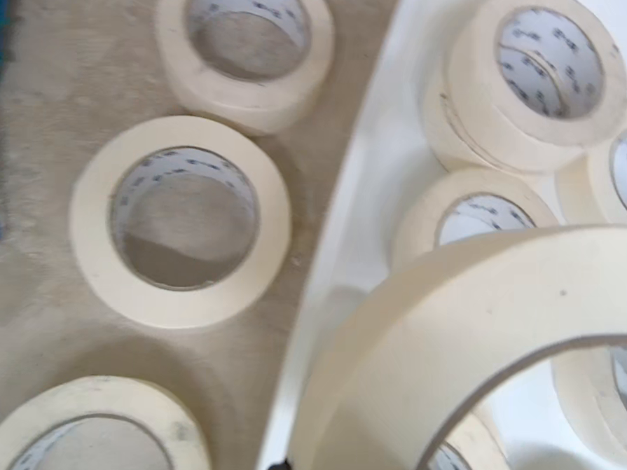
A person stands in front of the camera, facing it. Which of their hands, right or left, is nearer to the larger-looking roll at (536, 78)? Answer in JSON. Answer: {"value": "left"}
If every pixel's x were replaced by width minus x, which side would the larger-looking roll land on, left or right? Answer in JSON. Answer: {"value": "left"}
